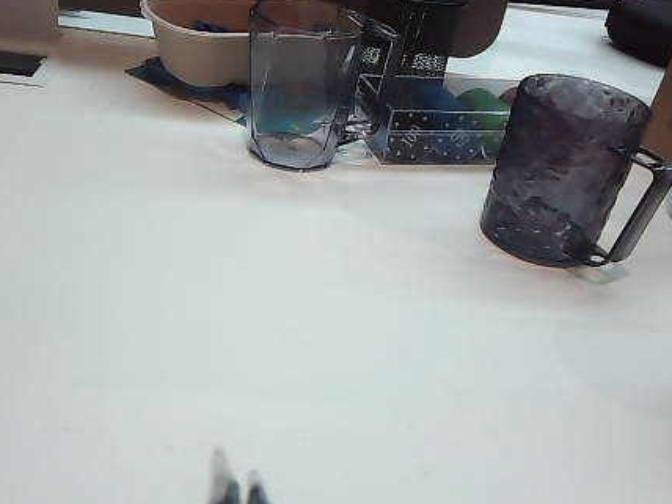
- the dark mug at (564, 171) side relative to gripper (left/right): right
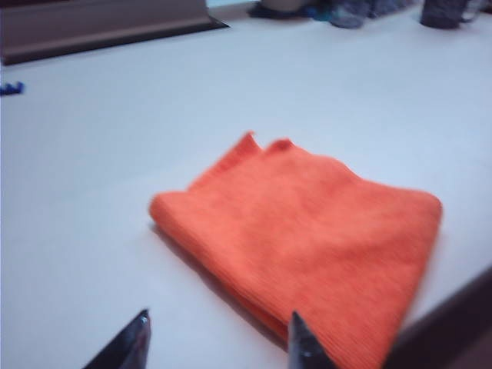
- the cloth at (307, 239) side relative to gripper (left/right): right
